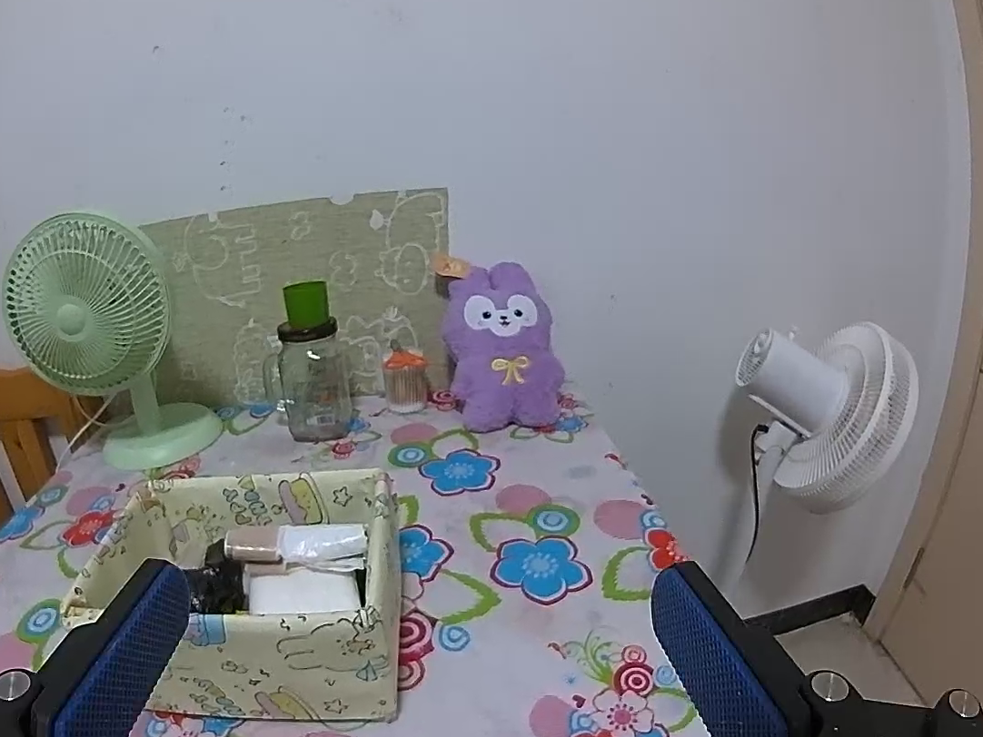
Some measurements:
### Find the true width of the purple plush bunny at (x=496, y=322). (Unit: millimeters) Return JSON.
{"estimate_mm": 121}

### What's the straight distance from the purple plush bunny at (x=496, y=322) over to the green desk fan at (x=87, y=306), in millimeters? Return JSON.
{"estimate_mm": 474}

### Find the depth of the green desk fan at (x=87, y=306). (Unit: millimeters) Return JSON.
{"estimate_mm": 515}

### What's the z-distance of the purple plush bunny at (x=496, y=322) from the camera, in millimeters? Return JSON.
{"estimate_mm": 673}

